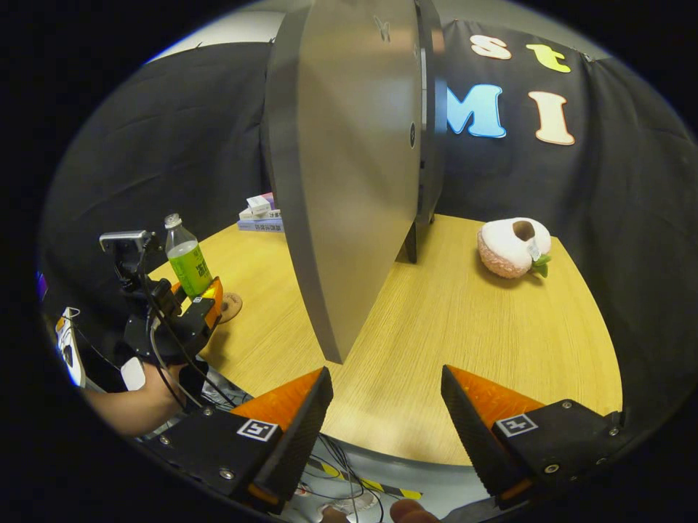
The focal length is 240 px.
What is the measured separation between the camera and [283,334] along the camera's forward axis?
1.115 feet

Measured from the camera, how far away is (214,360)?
293 mm

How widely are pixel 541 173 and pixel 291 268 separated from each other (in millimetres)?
878

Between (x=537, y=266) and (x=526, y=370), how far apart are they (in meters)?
0.265

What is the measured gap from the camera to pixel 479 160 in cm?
66.1

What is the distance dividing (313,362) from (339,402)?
3.03 inches

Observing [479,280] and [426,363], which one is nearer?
[426,363]

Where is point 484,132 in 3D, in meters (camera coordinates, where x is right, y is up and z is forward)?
(0.459, 0.536, 0.606)

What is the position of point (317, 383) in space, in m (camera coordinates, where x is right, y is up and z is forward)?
(-0.022, -0.083, 0.124)

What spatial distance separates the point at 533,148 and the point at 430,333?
0.815 m

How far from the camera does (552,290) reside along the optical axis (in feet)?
1.124

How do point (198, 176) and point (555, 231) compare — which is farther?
point (198, 176)

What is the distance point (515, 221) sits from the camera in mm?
391

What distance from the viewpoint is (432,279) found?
429 millimetres

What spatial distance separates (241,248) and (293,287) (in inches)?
11.01

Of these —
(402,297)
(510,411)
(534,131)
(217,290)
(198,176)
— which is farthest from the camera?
(198,176)

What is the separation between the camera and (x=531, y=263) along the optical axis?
1.206 feet

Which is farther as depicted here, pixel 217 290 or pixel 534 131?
pixel 534 131

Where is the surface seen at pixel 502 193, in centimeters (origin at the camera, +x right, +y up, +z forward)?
(53.5, 28.4, 66.4)

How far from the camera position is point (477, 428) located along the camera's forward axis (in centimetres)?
6.3

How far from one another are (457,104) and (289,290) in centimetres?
90.2

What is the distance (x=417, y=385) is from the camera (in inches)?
9.54

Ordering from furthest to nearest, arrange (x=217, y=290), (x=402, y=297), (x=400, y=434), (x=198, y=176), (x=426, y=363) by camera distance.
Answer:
(x=198, y=176) → (x=402, y=297) → (x=217, y=290) → (x=426, y=363) → (x=400, y=434)
